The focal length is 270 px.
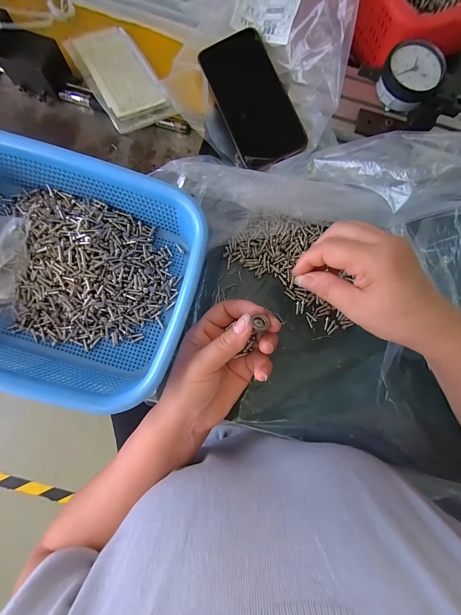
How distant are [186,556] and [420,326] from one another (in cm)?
22.4

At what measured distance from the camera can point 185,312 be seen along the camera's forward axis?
0.233 meters

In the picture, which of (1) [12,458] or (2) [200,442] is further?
(1) [12,458]

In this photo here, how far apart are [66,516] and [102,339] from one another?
0.181m

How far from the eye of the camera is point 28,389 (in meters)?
0.213

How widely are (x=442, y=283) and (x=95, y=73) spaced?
0.446 metres

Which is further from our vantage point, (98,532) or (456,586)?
(98,532)

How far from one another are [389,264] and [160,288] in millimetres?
217

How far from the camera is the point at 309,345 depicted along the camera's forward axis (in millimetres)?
299

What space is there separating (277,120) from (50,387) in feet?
1.163

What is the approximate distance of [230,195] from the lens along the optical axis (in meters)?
0.258

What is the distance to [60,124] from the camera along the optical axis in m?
0.305

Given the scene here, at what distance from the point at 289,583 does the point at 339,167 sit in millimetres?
329

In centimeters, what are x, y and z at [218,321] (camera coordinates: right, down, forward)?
(-1.1, 1.3, 26.1)

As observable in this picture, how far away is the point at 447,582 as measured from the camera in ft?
0.483

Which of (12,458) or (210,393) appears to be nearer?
(210,393)

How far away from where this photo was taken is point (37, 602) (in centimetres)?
19.9

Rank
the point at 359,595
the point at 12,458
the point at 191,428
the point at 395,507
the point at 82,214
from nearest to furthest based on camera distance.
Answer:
the point at 359,595 → the point at 395,507 → the point at 191,428 → the point at 82,214 → the point at 12,458

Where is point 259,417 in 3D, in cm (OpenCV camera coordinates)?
(3.1, 11.6, 28.2)

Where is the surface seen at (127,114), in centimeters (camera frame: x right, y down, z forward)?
(-11.0, -20.7, 28.9)

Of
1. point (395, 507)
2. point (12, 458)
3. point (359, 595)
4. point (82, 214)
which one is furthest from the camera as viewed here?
point (12, 458)

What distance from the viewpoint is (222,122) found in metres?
0.315

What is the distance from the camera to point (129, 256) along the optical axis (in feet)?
0.921
